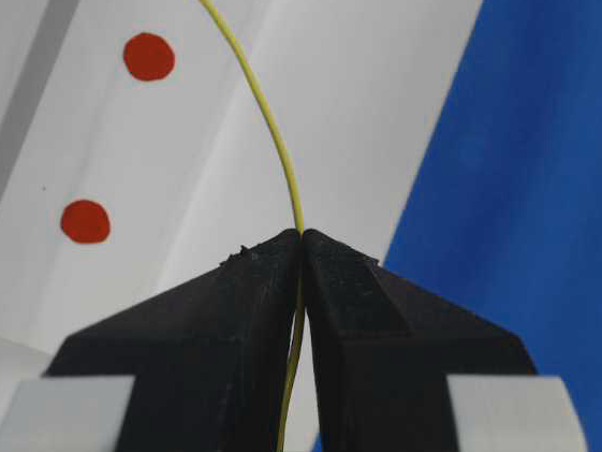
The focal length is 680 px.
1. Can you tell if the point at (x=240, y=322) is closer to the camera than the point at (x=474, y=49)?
Yes
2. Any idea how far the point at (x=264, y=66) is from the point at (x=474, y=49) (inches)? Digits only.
3.5
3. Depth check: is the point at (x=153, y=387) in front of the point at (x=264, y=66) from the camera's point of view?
Yes
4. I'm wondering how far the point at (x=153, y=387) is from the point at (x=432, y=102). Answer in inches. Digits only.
8.8
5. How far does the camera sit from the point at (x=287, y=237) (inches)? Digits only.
6.0
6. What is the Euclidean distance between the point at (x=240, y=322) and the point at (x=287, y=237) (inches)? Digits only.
2.7
